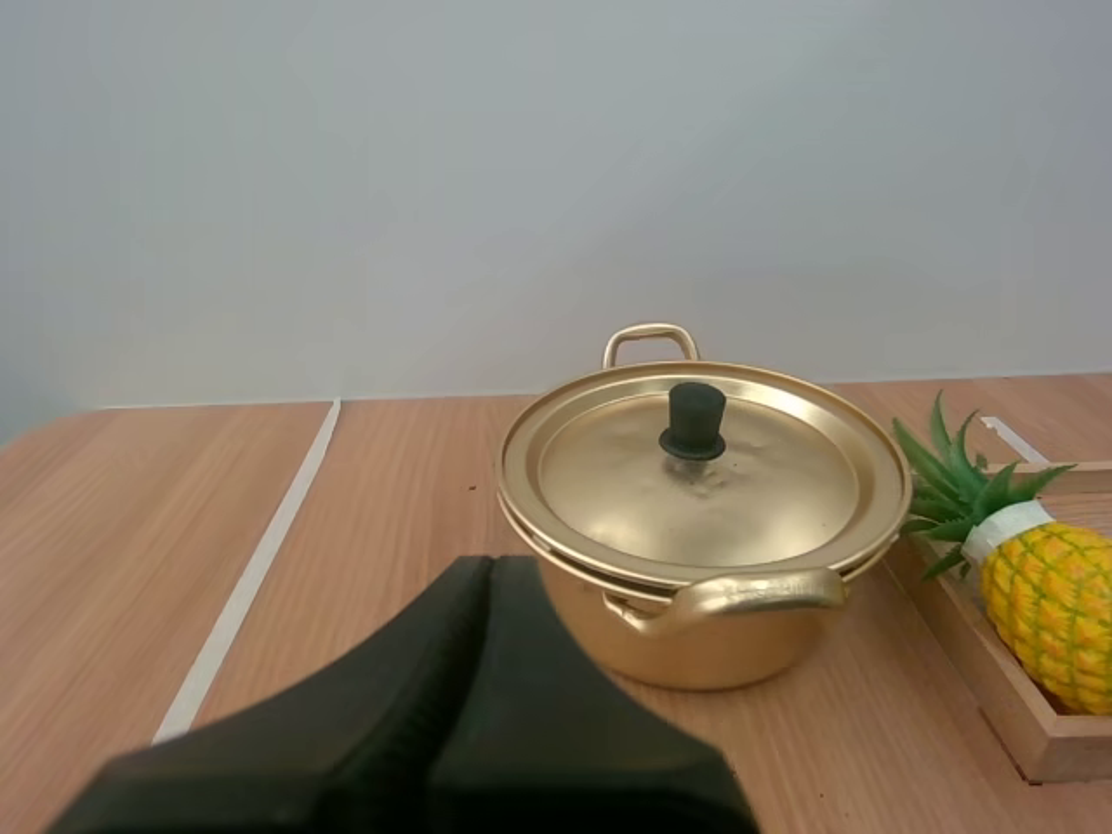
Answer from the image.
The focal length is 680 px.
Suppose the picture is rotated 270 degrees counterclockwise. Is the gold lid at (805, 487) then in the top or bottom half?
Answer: Bottom.
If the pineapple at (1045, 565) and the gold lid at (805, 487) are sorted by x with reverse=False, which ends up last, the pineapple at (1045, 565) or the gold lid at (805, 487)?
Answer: The pineapple.
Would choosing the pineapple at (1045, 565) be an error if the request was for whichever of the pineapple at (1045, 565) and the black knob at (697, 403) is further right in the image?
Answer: No.
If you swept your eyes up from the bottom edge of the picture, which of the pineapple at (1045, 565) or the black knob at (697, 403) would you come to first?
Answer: The pineapple.
